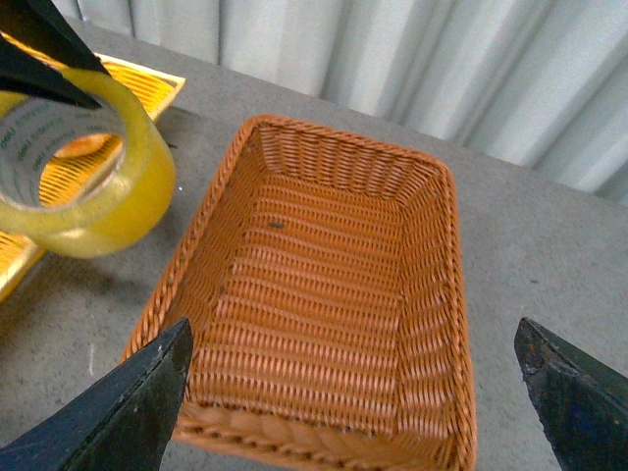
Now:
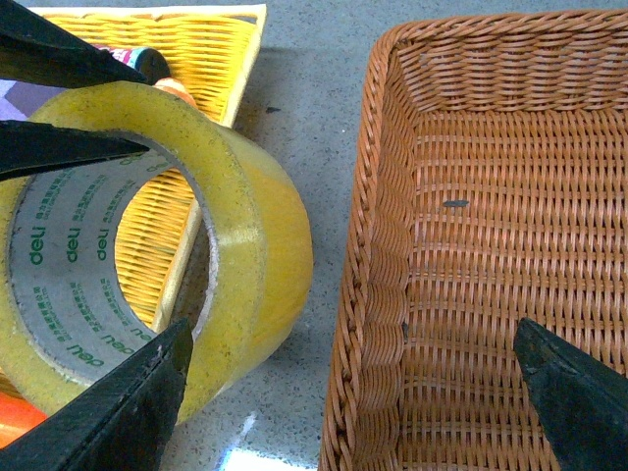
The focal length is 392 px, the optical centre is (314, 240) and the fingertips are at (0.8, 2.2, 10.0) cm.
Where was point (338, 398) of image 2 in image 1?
[159, 296]
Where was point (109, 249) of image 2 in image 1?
[41, 167]
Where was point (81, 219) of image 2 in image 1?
[35, 139]
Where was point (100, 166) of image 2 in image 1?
[65, 111]
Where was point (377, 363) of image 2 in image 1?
[194, 294]
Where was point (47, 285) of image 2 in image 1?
[3, 162]
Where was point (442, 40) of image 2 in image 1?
[288, 130]
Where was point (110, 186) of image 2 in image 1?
[61, 129]
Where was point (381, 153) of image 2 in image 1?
[232, 176]
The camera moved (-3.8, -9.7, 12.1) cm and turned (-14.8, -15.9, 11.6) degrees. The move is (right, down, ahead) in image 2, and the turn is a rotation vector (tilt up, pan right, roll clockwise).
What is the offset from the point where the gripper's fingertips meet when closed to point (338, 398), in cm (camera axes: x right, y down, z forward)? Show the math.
Match in image 1: (159, 296)
Lens distortion: small
Without the rotation = (159, 296) rotated by (14.8, 15.9, -11.6) degrees = (279, 211)
Disparity in y = 211 - 398 = -187 px
Pixels from centre = 211 - 240 = -29 px
Depth = (focal length * move down - pixels from centre * move ahead) / disparity = (392 * (-9.7) - (-29) * 12.1) / (-187) = (-3802.4 - (-350.9)) / (-187) = -3451.5 / (-187) = 18.5 cm
Right of the camera = (x - centre x) * depth / focal length = (338 - 314) * 18.5 / 392 = 1.1 cm
Down from the camera = (y - centre y) * depth / focal length = (398 - 240) * 18.5 / 392 = 7.5 cm
Offset = (right, down, depth) - fingertips = (1.1, 7.5, 18.5) - (0.8, 2.2, 10.0) = (0.3, 5.3, 8.5) cm
Between the fingers? no
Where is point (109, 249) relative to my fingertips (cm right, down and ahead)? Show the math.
Match in image 1: (41, 167)
Lens distortion: small
Without the rotation = (41, 167) rotated by (14.8, 15.9, -11.6) degrees = (151, 117)
Disparity in y = 117 - 249 = -132 px
Pixels from centre = 117 - 240 = -123 px
Depth = (focal length * move down - pixels from centre * move ahead) / disparity = (392 * (-9.7) - (-123) * 12.1) / (-132) = (-3802.4 - (-1488.3)) / (-132) = -2314.1 / (-132) = 17.5 cm
Right of the camera = (x - centre x) * depth / focal length = (109 - 314) * 17.5 / 392 = -9.2 cm
Down from the camera = (y - centre y) * depth / focal length = (249 - 240) * 17.5 / 392 = 0.4 cm
Offset = (right, down, depth) - fingertips = (-9.2, 0.4, 17.5) - (0.8, 2.2, 10.0) = (-10.0, -1.8, 7.5) cm
Between the fingers? no
